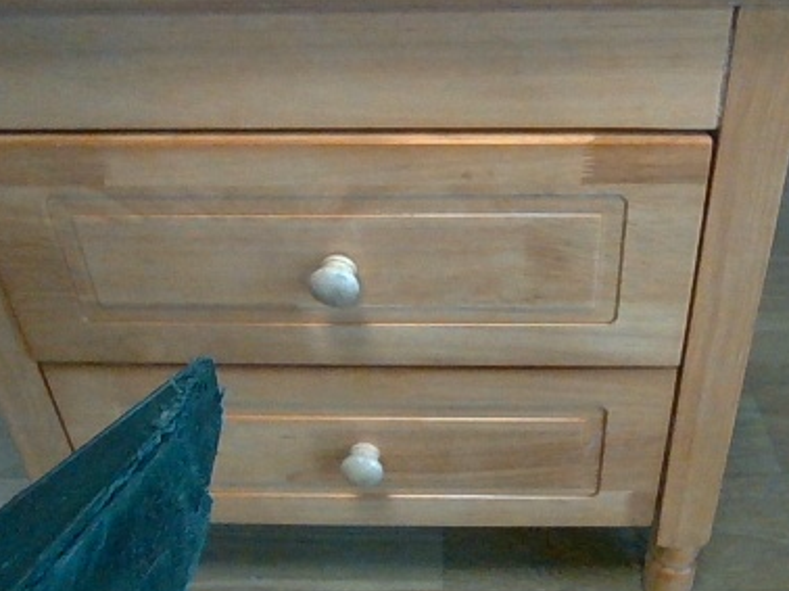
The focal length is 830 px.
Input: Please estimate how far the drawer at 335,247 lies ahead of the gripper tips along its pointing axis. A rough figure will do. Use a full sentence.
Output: The drawer at 335,247 lies ahead of the gripper tips, along the gripper axis, by 11 in.
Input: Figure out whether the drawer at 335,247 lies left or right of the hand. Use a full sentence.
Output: With the gripper as reference, the drawer at 335,247 sits to the left.
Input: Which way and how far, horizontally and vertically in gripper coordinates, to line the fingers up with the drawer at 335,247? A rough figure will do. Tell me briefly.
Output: The gripper should go 3 in left and 7 in down.
